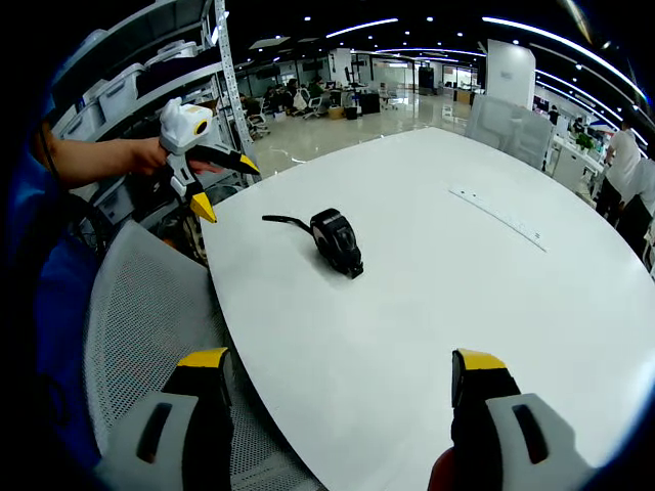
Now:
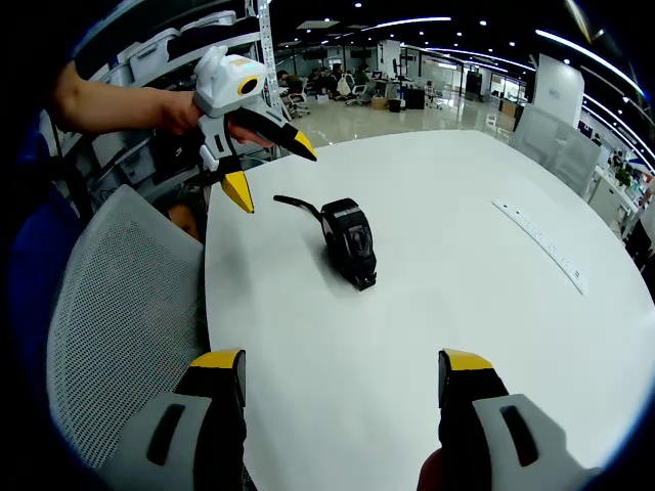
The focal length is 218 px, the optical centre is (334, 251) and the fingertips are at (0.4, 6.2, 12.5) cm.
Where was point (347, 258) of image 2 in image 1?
[339, 254]
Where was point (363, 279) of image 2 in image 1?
[353, 269]
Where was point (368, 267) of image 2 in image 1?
[355, 259]
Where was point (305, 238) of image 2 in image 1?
[296, 246]
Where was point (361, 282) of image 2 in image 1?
[352, 272]
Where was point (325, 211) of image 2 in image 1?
[315, 220]
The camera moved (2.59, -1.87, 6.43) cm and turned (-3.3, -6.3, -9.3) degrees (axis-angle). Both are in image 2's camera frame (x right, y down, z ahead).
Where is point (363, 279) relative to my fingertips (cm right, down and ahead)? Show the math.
Same point in image 1: (353, 269)
Lens distortion: small
With the camera's turn undone = (353, 269) rotated by (3.3, 6.3, 9.3) degrees = (375, 261)
Disparity in y = 261 − 279 = -18 px
Pixels from centre = 261 − 251 = 10 px
Depth = (focal length × move down − pixels from centre × move ahead) / disparity = (218 × (-1.87) − 10 × 6.43) / (-18) = (-407.66 − 64.3) / (-18) = -471.96 / (-18) = 26.2 cm
Right of the camera = (x − centre x) × depth / focal length = (363 − 334) × 26.2 / 218 = 3.5 cm
Down from the camera = (y − centre y) × depth / focal length = (279 − 251) × 26.2 / 218 = 3.4 cm
Offset = (right, down, depth) − fingertips = (3.5, 3.4, 26.2) − (0.4, 6.2, 12.5) = (3.1, -2.8, 13.7) cm
Would the fingertips close on that exact spot? no
